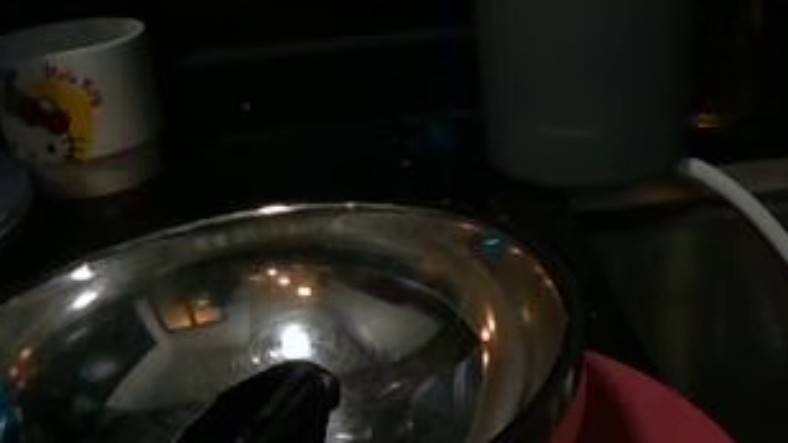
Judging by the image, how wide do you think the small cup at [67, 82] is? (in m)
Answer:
0.078 m
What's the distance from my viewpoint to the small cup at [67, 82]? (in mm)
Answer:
518 mm
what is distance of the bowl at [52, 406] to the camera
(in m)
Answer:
0.257 m
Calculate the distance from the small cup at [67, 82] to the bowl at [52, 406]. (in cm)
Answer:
31.3 cm
